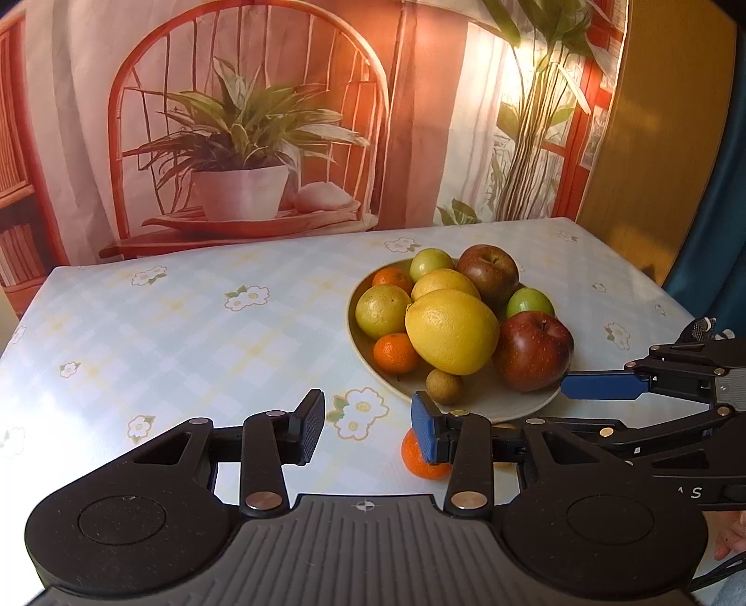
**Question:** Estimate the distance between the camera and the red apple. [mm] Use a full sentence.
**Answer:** The range from the camera to the red apple is 219mm.

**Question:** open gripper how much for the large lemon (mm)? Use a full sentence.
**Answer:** The large lemon is approximately 62mm in width.

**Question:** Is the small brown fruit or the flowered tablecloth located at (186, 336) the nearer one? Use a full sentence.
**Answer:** Looking at the small brown fruit and the flowered tablecloth, the camera sits closer to the small brown fruit.

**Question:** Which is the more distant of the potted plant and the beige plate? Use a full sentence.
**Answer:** Of the potted plant and the beige plate, the one with the larger depth is the potted plant.

